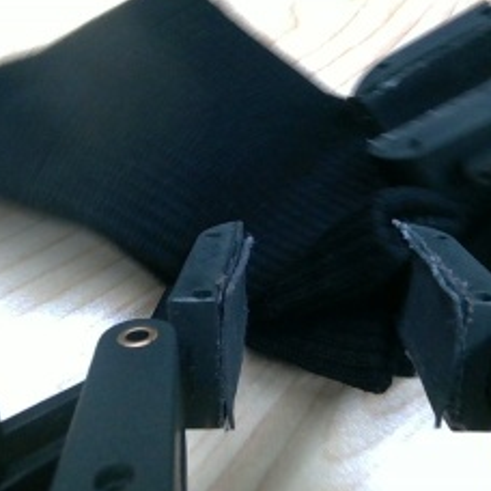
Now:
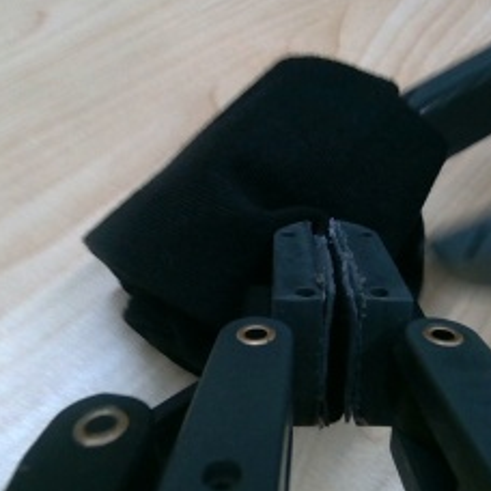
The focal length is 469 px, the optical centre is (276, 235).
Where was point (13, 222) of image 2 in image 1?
hidden
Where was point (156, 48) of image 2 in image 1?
out of view
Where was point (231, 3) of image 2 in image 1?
out of view
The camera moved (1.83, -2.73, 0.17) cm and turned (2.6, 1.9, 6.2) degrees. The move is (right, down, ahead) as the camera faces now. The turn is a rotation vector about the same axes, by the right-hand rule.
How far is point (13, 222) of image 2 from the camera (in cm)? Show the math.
In image 1: hidden, so can't triangulate
Depth by eye ≈ 15.2 cm
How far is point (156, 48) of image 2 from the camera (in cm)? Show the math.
In image 1: out of view, so can't triangulate
Depth by eye ≈ 21.6 cm
